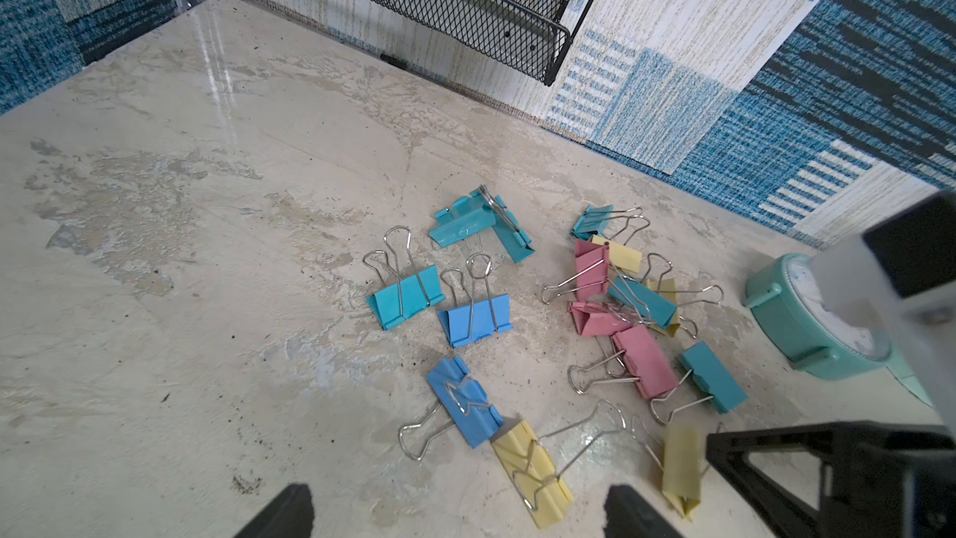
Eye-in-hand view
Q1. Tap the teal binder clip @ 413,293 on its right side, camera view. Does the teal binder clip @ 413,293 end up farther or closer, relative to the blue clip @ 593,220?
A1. Farther.

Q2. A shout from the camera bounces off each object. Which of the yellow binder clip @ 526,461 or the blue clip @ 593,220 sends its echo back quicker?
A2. The yellow binder clip.

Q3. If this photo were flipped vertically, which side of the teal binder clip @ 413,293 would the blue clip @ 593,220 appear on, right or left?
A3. Right.

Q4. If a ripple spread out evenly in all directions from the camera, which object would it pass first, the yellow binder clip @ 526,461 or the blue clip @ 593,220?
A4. The yellow binder clip.

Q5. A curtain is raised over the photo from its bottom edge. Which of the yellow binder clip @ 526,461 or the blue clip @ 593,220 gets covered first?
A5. The yellow binder clip.

